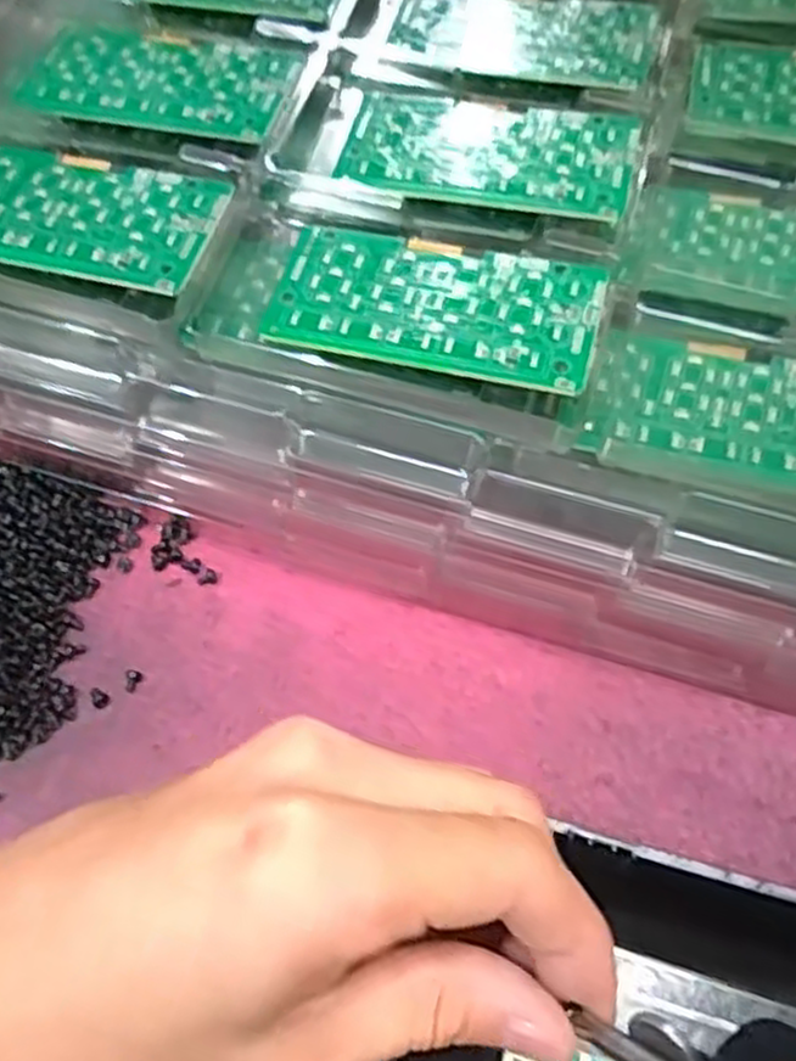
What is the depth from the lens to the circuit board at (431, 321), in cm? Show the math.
Edge pixels: (278, 278), (596, 335)
Physical size across the view: about 9.6 cm
Apparent size = sqrt((596 - 278)^2 + (335 - 278)^2) = 323 px
Focal length: about 900 px
Distance from the camera = focal length * physical size / apparent size = 900 * 9.6 / 323 = 26.7 cm
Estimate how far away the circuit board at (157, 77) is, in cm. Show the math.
Edge pixels: (34, 62), (288, 97)
Physical size across the view: about 8.9 cm
Apparent size = sqrt((288 - 34)^2 + (97 - 62)^2) = 256 px
Distance from the camera = focal length * physical size / apparent size = 900 * 8.9 / 256 = 31.3 cm
